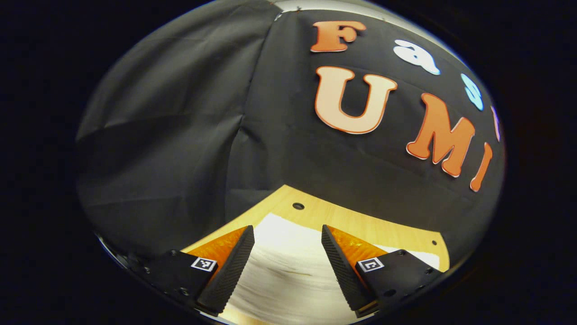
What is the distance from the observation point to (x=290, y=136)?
0.68 metres

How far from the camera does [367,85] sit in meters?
0.47

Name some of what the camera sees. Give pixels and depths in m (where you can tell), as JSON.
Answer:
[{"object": "table", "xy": [351, 219], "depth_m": 0.503}, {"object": "black cloth wall", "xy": [180, 135], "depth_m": 0.469}, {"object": "trousers", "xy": [284, 266]}]

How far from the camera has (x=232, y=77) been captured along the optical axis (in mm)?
536

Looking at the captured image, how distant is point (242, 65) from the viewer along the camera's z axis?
21.17 inches

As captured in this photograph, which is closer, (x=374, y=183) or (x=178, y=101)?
(x=178, y=101)

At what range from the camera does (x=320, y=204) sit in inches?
22.56

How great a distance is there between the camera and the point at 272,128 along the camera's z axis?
69.1 centimetres

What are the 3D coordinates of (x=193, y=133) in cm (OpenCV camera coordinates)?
(-40.8, -15.4, 51.4)

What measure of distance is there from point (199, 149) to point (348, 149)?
66.7 centimetres

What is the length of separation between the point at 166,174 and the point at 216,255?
2.005 ft

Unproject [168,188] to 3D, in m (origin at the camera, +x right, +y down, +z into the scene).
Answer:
(-0.537, 0.115, 0.479)

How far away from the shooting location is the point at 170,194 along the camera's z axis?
48.9 cm

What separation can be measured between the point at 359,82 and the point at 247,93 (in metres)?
0.55

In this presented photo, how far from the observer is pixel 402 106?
414mm

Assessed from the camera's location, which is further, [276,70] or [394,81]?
[276,70]

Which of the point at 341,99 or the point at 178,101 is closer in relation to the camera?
the point at 178,101

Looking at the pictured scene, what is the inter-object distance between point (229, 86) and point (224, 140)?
299mm
